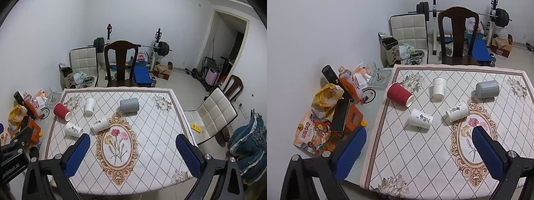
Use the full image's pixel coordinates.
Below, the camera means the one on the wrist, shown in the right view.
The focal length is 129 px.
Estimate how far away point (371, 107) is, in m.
0.625
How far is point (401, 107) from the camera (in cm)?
60.6
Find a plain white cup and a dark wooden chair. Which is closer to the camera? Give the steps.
Plain white cup: at (438, 87), depth: about 59.0 cm
Dark wooden chair: at (457, 35), depth: about 117.2 cm
Comparison: 59.0 < 117.2
Answer: plain white cup
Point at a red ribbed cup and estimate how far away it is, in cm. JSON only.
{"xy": [399, 94], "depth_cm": 57.1}
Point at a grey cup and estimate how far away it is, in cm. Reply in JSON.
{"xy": [487, 89], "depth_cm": 53.6}
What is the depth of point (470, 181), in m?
0.356
